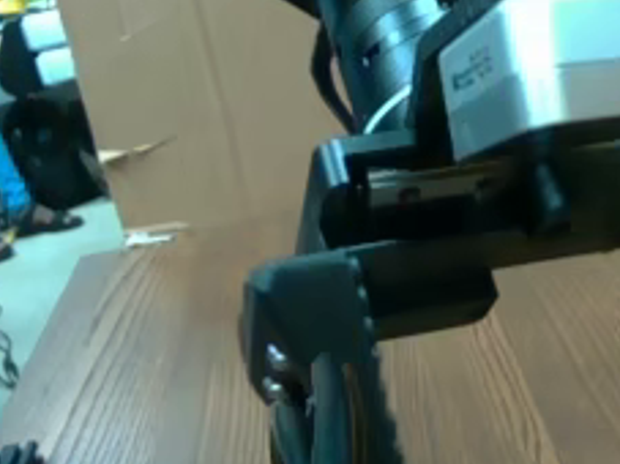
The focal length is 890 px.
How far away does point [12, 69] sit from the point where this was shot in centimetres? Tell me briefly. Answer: 350.0 cm.
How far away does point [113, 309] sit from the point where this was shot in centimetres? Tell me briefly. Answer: 89.7 cm.
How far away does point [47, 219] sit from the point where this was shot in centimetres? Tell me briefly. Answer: 354.3 cm.
